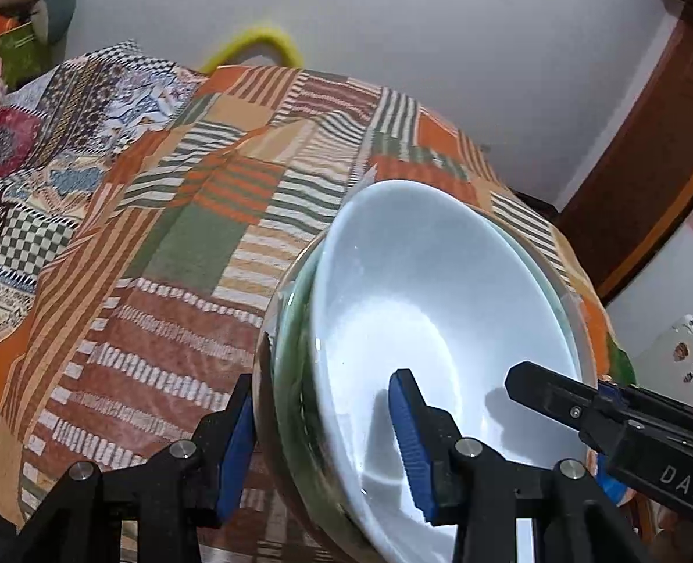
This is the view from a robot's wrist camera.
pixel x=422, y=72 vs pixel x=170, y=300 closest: pixel x=170, y=300
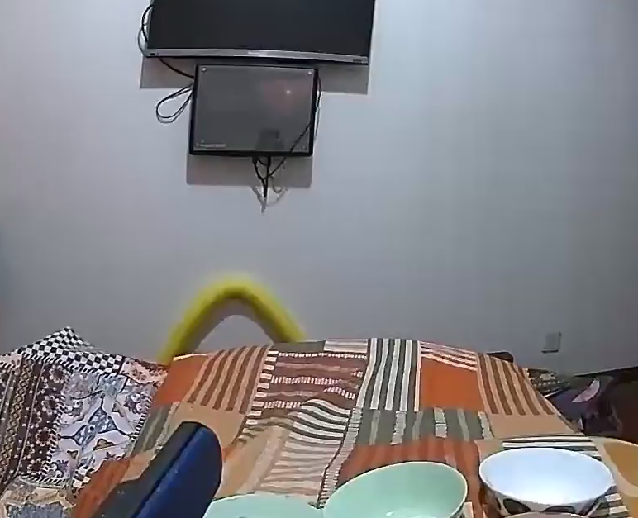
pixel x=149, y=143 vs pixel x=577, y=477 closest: pixel x=577, y=477
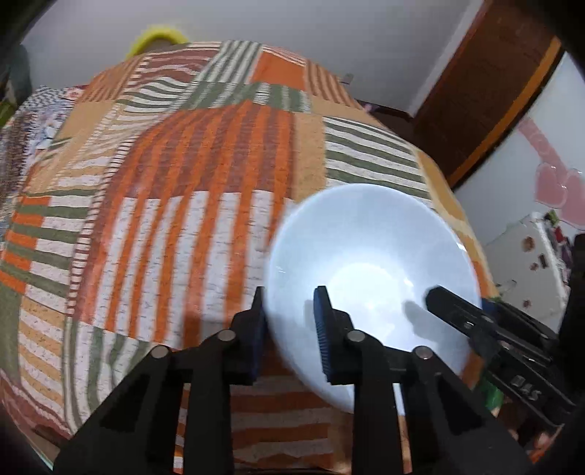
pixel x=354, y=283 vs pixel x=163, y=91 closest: pixel x=354, y=283
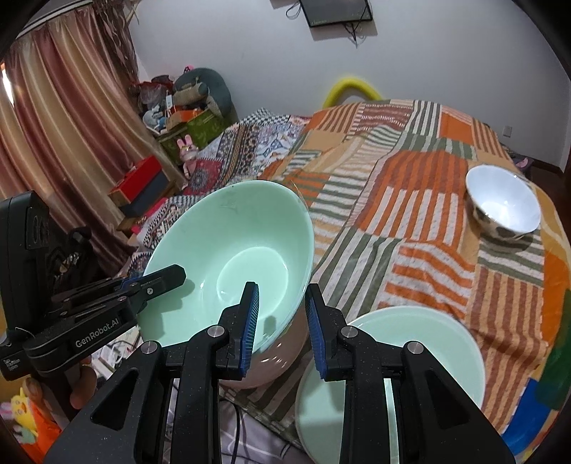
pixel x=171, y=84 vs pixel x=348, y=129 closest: pixel x=348, y=129
